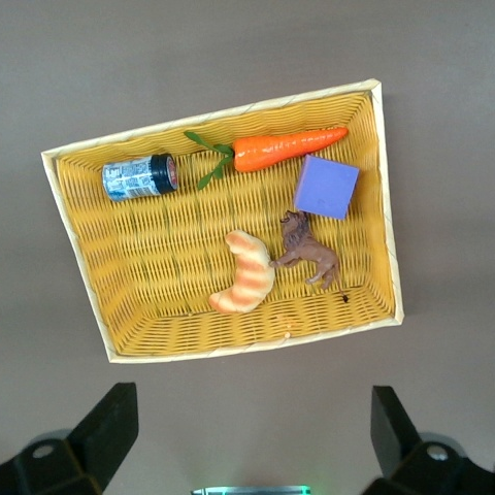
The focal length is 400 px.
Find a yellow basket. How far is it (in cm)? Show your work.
Position in the image: (77, 221)
Edges: (79, 263), (389, 200)
Size in pixels = sqrt((389 - 79)^2 + (263 - 200)^2) = 316 px
Real size ≈ 37.0 cm
Depth = focal length * real size / size in pixels = 400 * 37.0 / 316 = 46.8 cm
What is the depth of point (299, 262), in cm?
52.0
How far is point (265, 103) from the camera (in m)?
0.41
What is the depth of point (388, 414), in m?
0.13
